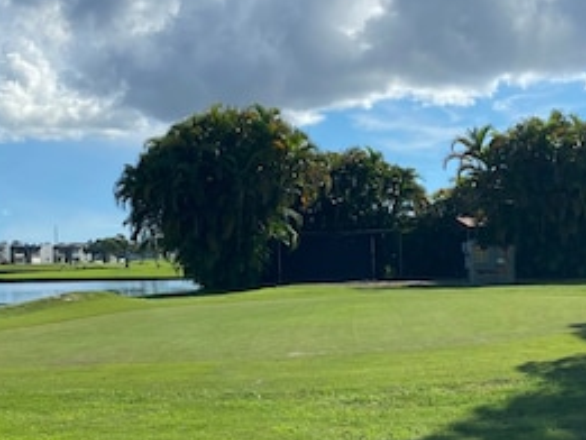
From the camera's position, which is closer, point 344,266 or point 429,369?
point 429,369

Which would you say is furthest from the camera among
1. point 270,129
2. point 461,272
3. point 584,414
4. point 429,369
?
point 461,272

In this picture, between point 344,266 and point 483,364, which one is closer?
point 483,364

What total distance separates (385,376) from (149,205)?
31433mm

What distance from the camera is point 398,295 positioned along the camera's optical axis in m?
27.8

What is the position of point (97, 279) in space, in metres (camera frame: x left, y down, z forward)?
(14.98, 4.65, 72.70)

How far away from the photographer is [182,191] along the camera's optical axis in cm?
4066

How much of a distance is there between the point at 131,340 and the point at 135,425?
7.79 m

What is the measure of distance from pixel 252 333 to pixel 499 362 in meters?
5.90

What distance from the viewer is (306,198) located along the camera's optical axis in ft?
147

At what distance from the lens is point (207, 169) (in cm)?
4091

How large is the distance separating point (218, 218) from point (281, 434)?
110ft

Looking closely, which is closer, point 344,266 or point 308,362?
point 308,362

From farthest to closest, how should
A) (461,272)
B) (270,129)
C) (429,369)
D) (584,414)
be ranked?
(461,272), (270,129), (429,369), (584,414)

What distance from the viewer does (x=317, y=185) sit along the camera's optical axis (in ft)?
147

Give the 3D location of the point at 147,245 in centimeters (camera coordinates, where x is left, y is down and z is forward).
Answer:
(660, 122, 4298)

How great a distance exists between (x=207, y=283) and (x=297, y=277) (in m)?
8.30

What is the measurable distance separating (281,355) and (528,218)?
33.5 m

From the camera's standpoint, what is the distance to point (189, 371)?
1170 cm

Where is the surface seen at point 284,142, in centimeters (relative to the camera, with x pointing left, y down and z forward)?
(36, -331, 4096)

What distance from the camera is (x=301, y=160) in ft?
139

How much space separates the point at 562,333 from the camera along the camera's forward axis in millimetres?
14678

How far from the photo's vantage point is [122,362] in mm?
12948
